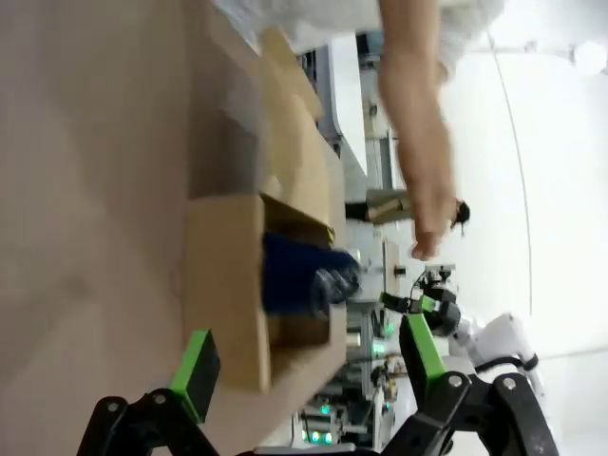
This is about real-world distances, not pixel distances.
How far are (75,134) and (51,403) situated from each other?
19.0 centimetres

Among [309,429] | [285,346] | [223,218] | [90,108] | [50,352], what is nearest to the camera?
[50,352]

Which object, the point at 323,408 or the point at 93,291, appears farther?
the point at 323,408

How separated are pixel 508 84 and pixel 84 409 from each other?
4.88m

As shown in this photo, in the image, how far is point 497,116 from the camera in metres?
3.68

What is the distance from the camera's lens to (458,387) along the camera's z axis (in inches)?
3.67

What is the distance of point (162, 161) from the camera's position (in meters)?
0.30

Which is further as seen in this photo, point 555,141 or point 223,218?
point 555,141

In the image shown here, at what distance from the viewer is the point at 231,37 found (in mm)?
422

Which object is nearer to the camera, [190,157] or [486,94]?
[190,157]

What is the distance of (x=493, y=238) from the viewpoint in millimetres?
3655

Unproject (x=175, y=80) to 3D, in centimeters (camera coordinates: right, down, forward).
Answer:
(-13.6, -15.8, 31.5)

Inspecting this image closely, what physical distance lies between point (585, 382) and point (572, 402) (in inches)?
11.57

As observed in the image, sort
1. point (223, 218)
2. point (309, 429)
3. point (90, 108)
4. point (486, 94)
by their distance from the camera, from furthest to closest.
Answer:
1. point (486, 94)
2. point (309, 429)
3. point (223, 218)
4. point (90, 108)

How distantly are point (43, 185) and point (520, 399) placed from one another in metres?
0.27

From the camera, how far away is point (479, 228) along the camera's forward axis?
12.234 ft

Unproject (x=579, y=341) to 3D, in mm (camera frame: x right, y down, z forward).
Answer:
(3280, 1300, 3027)

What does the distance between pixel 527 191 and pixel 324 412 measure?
10.948ft

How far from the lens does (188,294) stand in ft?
1.05

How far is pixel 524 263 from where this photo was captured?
347.7 centimetres

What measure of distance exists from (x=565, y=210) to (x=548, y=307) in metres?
1.18

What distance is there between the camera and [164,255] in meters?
0.30

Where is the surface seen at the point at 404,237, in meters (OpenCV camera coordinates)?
(1.174, 0.048, 4.002)
